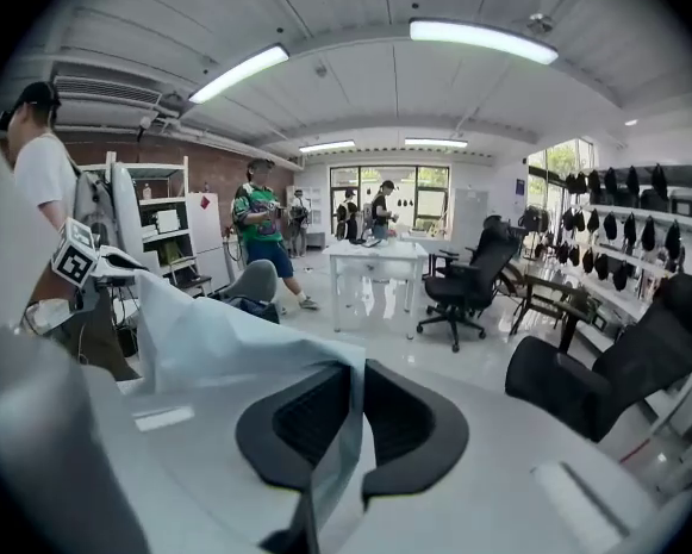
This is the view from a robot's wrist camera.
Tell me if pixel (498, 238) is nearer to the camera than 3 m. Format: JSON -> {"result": true}
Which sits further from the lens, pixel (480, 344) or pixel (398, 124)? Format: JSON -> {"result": "pixel (398, 124)"}
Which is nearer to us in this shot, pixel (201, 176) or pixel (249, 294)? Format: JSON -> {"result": "pixel (249, 294)"}
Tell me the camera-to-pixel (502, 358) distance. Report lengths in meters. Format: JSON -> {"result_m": 1.15}
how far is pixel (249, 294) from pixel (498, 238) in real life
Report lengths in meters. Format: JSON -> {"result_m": 2.01}
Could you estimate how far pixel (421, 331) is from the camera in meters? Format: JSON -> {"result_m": 1.61}
